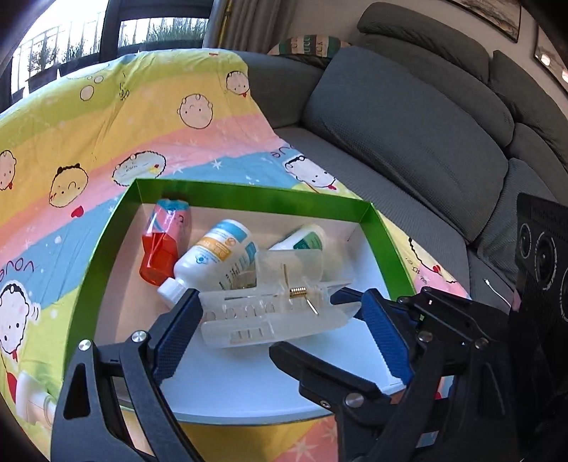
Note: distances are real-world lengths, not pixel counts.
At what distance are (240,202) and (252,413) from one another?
204mm

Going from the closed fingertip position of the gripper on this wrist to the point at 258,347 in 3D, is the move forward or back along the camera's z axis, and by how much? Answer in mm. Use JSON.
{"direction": "forward", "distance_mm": 46}

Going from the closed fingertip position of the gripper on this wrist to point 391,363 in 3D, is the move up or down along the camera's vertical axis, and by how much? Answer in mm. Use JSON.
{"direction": "down", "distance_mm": 18}

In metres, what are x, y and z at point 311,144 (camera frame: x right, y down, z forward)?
(0.076, -0.250, 0.578)

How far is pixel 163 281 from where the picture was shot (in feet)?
0.554

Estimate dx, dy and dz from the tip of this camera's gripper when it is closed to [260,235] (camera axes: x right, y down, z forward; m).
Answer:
(-0.029, -0.031, 0.129)

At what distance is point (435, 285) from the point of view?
11.41 inches

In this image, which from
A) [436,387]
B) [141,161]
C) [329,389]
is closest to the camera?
[436,387]

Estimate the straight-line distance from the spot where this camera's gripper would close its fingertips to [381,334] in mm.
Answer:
66

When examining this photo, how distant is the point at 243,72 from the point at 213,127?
0.610 feet

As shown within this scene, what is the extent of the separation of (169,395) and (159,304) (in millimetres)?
88

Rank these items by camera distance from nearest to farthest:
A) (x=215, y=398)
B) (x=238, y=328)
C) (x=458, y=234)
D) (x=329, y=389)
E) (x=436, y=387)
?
(x=436, y=387) < (x=329, y=389) < (x=238, y=328) < (x=215, y=398) < (x=458, y=234)

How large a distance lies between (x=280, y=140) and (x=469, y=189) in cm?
53.7

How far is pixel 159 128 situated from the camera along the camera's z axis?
340 millimetres

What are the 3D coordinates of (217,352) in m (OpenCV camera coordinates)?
(-0.059, 0.104, 0.163)

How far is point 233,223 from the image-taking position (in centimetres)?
20.0

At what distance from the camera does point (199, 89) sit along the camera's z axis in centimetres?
36.6

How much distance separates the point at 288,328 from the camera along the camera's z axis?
11.5 centimetres

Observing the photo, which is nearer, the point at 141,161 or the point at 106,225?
the point at 106,225

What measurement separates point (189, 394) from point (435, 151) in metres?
0.690

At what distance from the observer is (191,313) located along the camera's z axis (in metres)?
0.090

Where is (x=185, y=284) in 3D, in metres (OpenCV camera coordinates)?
(-0.077, 0.040, 0.155)

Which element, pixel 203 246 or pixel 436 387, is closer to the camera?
pixel 436 387

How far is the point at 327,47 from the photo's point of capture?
629mm

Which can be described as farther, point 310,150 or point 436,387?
point 310,150

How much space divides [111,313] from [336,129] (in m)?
0.653

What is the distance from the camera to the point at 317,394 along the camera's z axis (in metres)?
0.068
